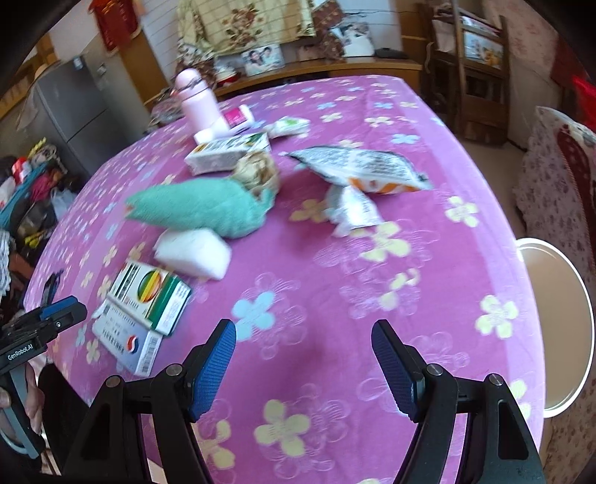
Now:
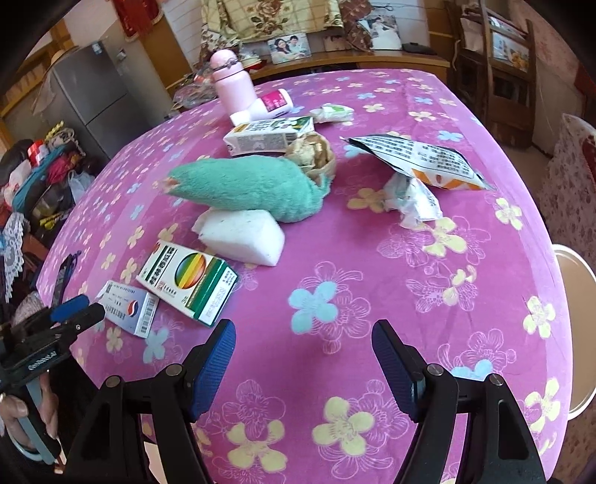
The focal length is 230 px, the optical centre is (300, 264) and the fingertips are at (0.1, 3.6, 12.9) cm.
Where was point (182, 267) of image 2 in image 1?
[143, 283]
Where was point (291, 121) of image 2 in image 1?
[245, 138]
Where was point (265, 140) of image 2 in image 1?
[221, 158]
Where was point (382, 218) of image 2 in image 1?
[322, 228]
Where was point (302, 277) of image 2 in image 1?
[245, 288]
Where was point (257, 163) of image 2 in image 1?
[199, 186]
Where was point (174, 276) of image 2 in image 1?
[136, 291]
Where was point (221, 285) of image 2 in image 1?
[175, 298]
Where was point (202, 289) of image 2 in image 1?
[158, 302]
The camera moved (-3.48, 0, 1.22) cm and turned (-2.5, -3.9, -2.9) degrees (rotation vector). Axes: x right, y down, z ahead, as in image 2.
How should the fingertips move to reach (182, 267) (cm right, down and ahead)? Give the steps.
In image 1: (143, 283)
Lens distortion: too large to triangulate
Depth by eye ≈ 17.5 cm
Right of the camera ≈ -9.9 cm
Down from the camera ≈ 0.2 cm
Offset = (right, down, depth) − fingertips = (-9.9, 0.2, 17.5) − (0.1, 3.6, 12.9) = (-10.0, -3.4, 4.6) cm
Between the fingers? no
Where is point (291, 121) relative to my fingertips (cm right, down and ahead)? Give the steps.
In image 1: (245, 138)
Lens distortion: too large to triangulate
Depth by eye ≈ 25.2 cm
Right of the camera ≈ -1.1 cm
Down from the camera ≈ -18.2 cm
Offset = (right, down, depth) − fingertips = (-1.1, -18.2, 25.2) − (0.1, 3.6, 12.9) = (-1.2, -21.8, 12.3) cm
Between the fingers? no
